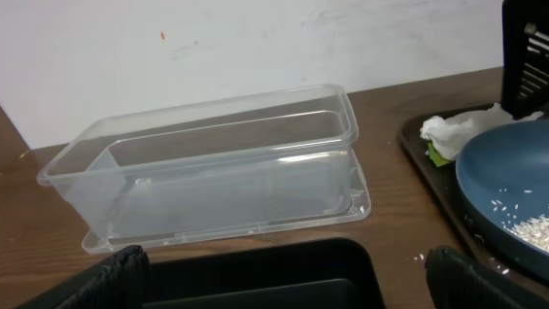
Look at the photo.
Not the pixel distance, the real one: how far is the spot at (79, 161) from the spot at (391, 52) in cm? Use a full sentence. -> The actual distance between the spot at (79, 161) and the spot at (391, 52) is close to 51.4 centimeters.
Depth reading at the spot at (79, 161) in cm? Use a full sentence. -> The spot at (79, 161) has a depth from the camera of 36.1 centimeters.
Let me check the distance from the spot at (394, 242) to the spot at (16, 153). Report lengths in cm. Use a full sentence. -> The real-world distance between the spot at (394, 242) and the spot at (16, 153) is approximately 71.7 centimeters.
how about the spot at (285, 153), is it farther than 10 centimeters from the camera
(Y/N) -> Y
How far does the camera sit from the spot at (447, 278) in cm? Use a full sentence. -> Looking through the camera, the spot at (447, 278) is about 8.2 centimeters away.
